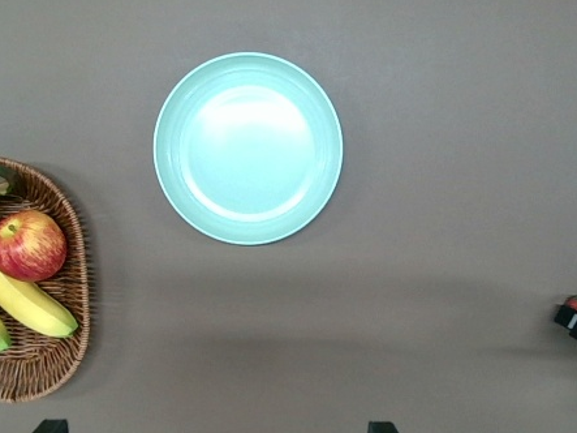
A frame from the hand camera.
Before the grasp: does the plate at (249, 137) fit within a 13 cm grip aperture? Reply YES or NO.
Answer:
NO
